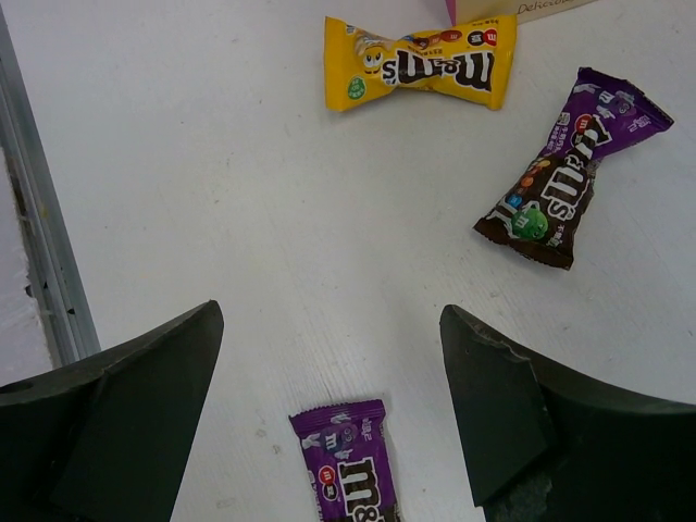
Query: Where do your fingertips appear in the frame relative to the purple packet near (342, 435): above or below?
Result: Above
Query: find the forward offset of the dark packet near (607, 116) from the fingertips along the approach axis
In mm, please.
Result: 143 millimetres
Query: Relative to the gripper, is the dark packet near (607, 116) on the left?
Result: No
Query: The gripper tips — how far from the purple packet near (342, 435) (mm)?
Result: 146 millimetres
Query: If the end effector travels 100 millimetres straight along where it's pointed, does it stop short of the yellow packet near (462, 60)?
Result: Yes
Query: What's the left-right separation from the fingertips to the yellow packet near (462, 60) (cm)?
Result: Right: 8.4 centimetres
